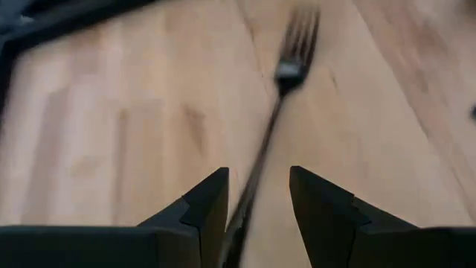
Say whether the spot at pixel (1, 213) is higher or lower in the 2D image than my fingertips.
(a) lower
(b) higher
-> (a) lower
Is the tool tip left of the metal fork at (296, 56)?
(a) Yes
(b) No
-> (a) Yes
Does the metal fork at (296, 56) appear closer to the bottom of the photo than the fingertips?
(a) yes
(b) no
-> (b) no
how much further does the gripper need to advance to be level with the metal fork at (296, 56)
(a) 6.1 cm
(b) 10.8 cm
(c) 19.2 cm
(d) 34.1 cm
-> (b) 10.8 cm
